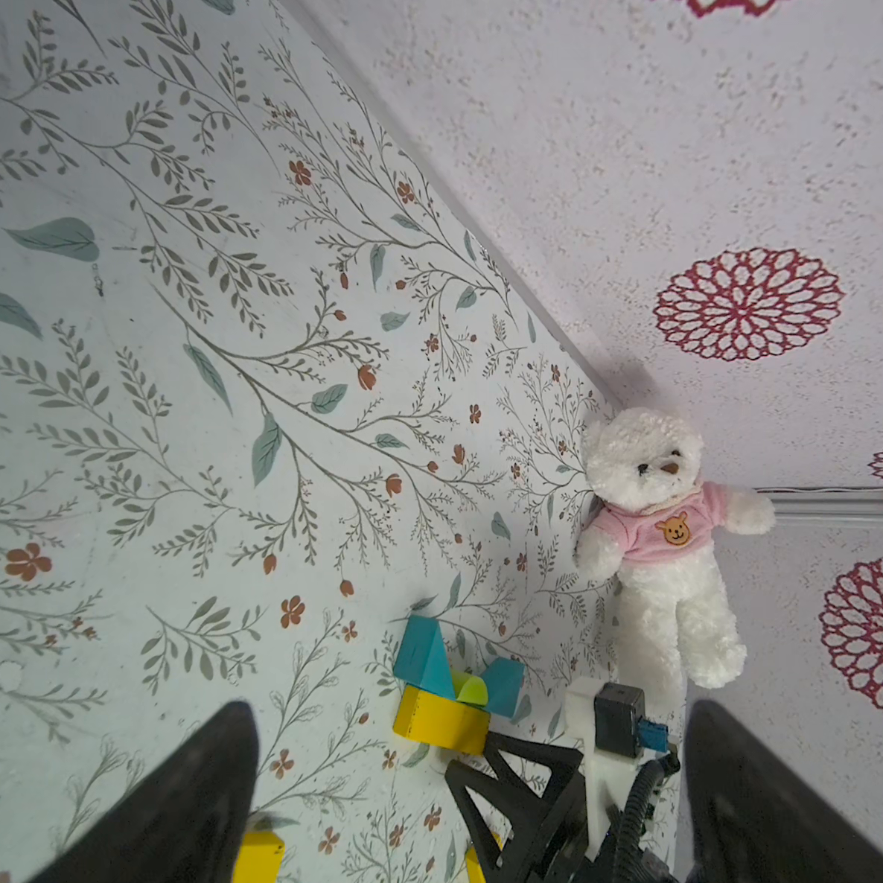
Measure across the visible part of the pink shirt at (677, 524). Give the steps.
True size ~ 13.2 cm
Endpoints: (614, 538), (725, 514)
Apparent size = sqrt((725 - 614)**2 + (538 - 514)**2) = 114 px
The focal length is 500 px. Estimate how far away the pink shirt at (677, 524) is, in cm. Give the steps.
Depth = focal length * true size / apparent size = 500 * 13.2 / 114 = 57.9 cm
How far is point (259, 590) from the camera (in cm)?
28.7
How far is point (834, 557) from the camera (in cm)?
79.4
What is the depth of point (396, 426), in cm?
37.2
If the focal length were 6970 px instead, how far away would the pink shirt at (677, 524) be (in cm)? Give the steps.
Depth = focal length * true size / apparent size = 6970 * 13.2 / 114 = 807.1 cm
